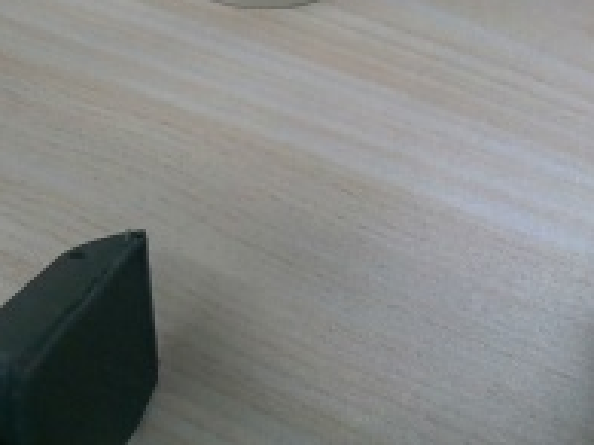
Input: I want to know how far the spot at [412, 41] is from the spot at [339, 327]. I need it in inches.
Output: That's roughly 2.5 inches.
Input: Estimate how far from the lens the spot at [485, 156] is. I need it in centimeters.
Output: It's roughly 12.0 centimeters from the lens.
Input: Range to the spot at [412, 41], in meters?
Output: The spot at [412, 41] sits about 0.135 meters away.
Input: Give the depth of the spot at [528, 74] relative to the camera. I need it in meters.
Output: Approximately 0.128 meters.
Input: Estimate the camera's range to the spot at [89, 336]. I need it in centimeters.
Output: 7.2 centimeters or so.
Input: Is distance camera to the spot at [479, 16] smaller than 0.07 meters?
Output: No
